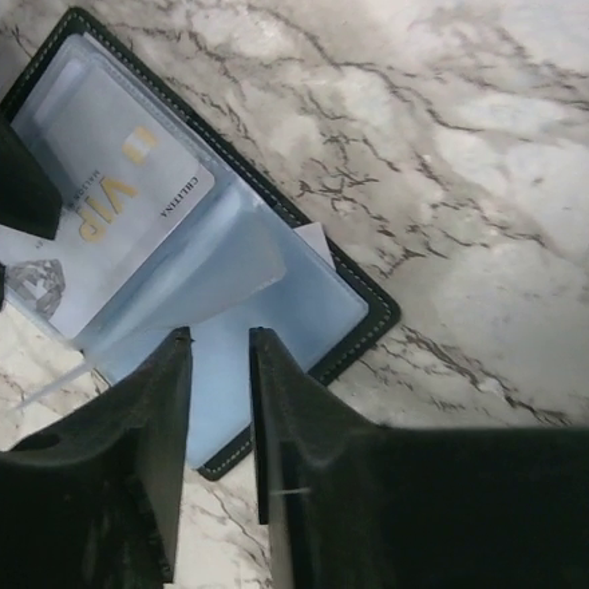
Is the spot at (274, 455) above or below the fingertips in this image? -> below
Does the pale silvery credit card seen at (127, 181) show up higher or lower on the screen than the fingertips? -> higher
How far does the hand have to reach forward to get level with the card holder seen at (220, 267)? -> 0.041 m
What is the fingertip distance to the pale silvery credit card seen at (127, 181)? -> 0.067 m
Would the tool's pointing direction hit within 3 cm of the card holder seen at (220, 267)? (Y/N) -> Y
